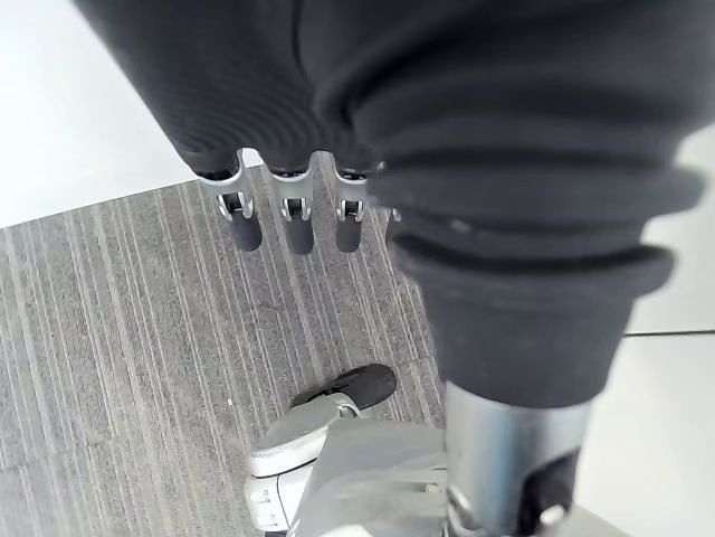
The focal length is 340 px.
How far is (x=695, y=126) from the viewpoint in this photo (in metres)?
0.06

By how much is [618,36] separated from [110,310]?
67.8cm

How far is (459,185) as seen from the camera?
6.2cm

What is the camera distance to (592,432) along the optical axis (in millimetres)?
295

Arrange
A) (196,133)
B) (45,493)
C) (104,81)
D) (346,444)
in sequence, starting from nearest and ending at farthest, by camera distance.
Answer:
(196,133), (346,444), (104,81), (45,493)

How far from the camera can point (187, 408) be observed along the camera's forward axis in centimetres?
54.0

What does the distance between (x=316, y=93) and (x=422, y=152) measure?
0.03 m

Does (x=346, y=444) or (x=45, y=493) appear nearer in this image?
(x=346, y=444)

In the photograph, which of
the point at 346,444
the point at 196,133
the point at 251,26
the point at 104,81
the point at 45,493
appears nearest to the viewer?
the point at 251,26

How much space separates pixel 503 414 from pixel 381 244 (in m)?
0.52

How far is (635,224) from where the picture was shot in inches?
2.55

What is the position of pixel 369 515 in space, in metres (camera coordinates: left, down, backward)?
(0.000, 0.097, -0.139)

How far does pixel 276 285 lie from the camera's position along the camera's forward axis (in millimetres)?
565

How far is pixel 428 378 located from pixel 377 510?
1.502 ft

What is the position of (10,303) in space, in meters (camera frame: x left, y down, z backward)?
(0.573, 0.041, -0.537)

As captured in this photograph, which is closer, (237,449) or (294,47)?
(294,47)

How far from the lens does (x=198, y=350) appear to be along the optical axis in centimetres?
54.9

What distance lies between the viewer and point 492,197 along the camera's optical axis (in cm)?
6.1

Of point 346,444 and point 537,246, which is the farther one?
point 346,444

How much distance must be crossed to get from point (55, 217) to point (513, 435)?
0.74m

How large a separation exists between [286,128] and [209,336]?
0.54 metres

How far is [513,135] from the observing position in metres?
0.06

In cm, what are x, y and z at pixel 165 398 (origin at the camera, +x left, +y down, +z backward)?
(32.2, 19.2, -54.0)
